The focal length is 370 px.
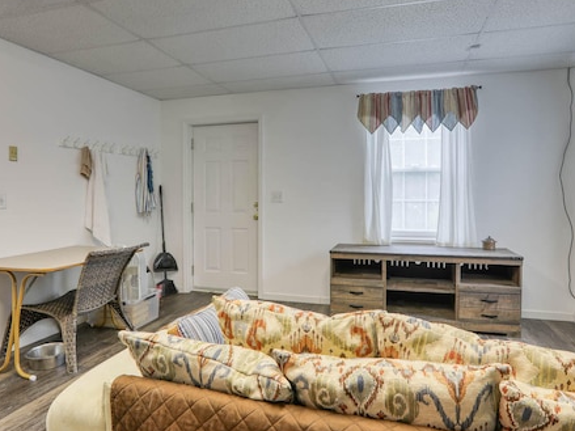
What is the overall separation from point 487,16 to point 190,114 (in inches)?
125

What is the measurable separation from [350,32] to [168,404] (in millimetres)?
2571

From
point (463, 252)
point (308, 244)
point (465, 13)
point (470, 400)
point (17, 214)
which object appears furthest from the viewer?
point (308, 244)

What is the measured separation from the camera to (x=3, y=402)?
7.03 feet

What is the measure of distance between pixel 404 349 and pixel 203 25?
7.80ft

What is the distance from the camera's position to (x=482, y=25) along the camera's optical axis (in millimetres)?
2550

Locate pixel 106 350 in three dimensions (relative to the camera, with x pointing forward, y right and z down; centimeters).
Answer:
(286, -141, 104)

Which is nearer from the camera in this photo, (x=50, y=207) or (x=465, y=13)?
(x=465, y=13)

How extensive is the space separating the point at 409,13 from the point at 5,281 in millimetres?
3455

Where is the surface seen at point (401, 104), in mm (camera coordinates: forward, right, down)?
(3652, 1129, -1114)

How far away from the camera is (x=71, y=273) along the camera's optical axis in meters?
3.29

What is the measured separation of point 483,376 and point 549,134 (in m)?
3.45

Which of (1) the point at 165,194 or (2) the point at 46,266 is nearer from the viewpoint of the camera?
(2) the point at 46,266

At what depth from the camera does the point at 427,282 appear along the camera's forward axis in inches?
137

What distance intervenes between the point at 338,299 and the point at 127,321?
1.84 metres

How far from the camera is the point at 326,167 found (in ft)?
13.2

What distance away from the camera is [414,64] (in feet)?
10.9

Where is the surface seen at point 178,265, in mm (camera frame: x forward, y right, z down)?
(4509, -1343, 605)

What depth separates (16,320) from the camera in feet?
8.08

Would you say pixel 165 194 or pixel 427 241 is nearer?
pixel 427 241

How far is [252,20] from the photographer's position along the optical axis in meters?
2.43

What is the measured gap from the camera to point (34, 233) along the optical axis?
9.66 ft

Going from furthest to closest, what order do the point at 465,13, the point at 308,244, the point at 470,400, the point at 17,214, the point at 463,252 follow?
the point at 308,244, the point at 463,252, the point at 17,214, the point at 465,13, the point at 470,400
